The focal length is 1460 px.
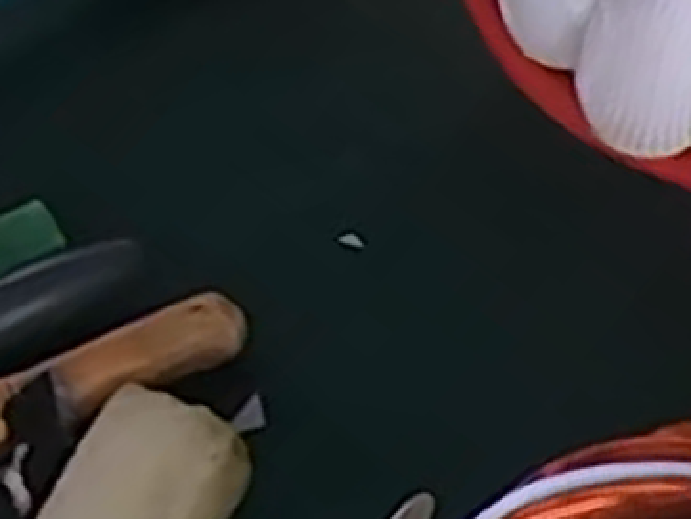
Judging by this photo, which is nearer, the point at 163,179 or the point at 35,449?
the point at 35,449

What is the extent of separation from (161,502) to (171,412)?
0.091ft

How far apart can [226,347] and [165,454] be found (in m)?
0.058

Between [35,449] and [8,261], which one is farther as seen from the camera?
[8,261]

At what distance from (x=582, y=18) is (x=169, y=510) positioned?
0.203 meters

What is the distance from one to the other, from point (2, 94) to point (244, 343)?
18.8 cm

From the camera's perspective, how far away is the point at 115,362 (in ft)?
1.385

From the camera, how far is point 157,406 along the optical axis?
395 mm

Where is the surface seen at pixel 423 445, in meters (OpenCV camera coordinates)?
(0.023, 0.054, 0.424)

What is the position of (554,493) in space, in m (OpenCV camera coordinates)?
(0.033, 0.036, 0.229)

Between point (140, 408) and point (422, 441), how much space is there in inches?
3.31

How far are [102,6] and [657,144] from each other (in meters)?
0.380

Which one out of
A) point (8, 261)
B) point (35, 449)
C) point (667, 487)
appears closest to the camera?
point (667, 487)

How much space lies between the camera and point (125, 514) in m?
0.374

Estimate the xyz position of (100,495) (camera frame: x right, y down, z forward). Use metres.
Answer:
(-0.064, 0.061, 0.377)

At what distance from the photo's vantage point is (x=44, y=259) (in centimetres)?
44.9

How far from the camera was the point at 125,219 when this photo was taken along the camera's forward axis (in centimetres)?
46.9

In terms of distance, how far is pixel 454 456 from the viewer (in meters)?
0.421

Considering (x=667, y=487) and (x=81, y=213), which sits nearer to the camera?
(x=667, y=487)

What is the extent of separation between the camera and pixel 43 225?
0.470 metres

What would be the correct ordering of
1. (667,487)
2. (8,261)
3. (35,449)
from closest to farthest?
(667,487), (35,449), (8,261)

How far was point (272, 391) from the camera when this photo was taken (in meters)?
0.431

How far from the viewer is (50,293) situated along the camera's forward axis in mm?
437
